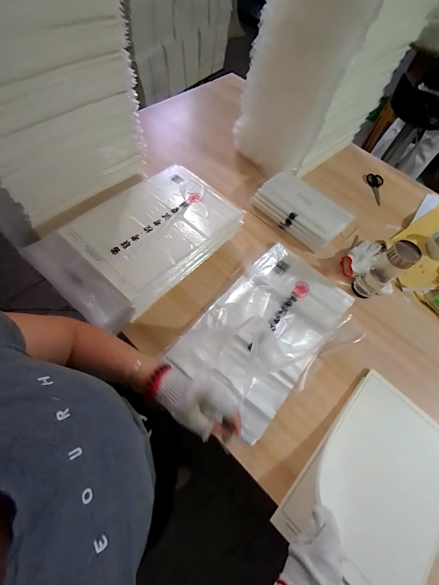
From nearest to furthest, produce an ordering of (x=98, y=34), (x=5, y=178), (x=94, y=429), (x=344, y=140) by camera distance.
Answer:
(x=94, y=429)
(x=98, y=34)
(x=5, y=178)
(x=344, y=140)

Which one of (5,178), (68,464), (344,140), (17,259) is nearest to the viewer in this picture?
(68,464)

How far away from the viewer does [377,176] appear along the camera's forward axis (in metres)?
1.026

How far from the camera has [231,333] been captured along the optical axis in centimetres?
63.4

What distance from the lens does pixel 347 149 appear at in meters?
1.111

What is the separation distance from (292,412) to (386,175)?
3.323ft

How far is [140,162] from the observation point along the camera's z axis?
0.842 metres

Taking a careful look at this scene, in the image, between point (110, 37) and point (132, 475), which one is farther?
point (110, 37)

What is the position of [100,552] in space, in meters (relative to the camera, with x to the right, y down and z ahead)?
(-0.099, 0.217, 0.216)

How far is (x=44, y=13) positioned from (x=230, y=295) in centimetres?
65.9

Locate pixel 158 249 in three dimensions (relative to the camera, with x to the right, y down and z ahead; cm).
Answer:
(-14.6, -10.4, 62.1)

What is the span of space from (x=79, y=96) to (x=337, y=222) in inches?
29.24

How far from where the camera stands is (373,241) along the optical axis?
0.874 meters

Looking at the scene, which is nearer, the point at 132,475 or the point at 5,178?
the point at 132,475

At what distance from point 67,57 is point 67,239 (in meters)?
0.362

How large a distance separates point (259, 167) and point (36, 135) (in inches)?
28.95

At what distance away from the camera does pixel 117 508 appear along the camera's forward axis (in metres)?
0.246

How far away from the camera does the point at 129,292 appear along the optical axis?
1.844 ft

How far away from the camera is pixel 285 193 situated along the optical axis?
85.2cm

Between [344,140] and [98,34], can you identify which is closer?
[98,34]

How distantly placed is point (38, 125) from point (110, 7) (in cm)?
28.0

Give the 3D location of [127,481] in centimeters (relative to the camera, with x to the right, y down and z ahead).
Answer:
(-9.6, 19.7, 26.9)

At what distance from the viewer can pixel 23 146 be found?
591mm
